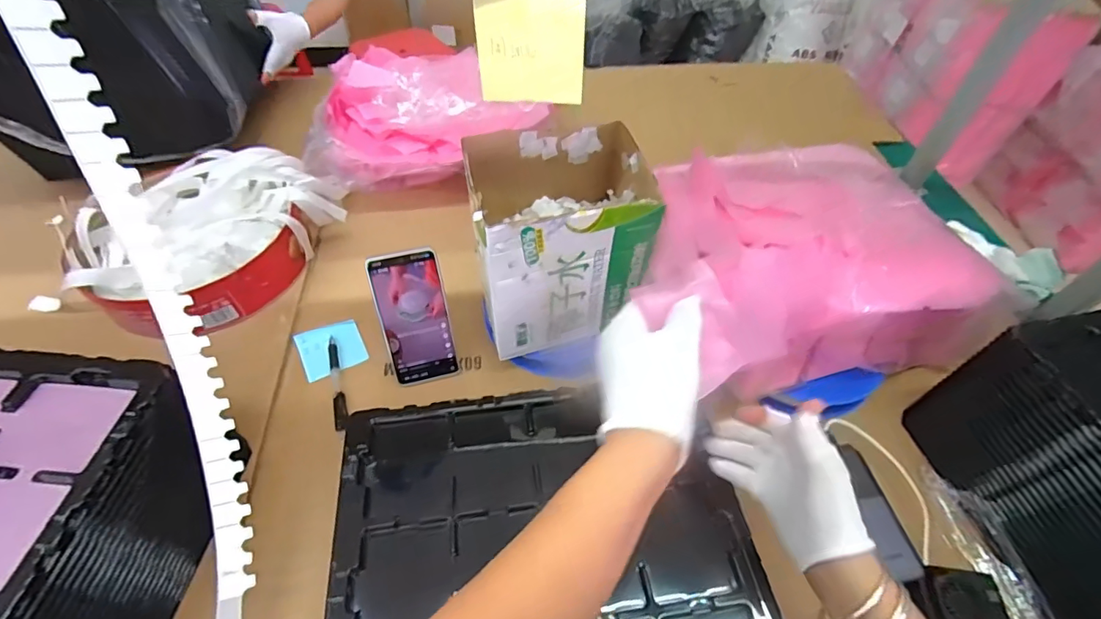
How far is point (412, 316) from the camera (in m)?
0.59
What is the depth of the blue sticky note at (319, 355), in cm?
65.3
